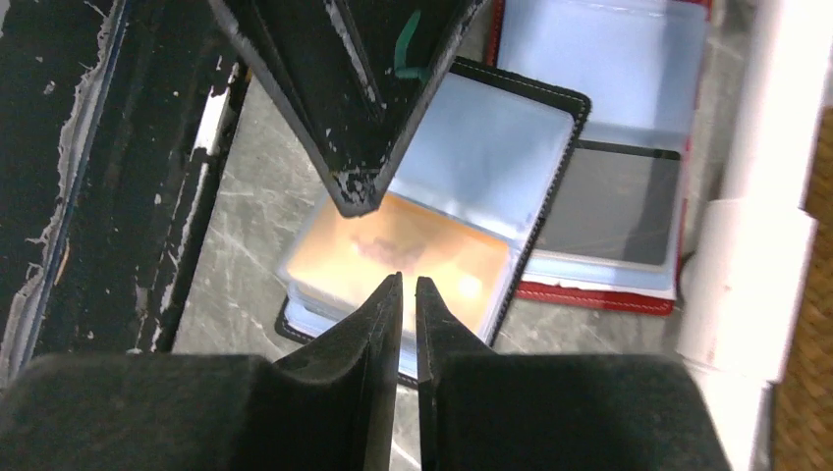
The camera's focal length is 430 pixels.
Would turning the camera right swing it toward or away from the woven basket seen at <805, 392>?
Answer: toward
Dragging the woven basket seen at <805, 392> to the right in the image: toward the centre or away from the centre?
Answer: away from the centre
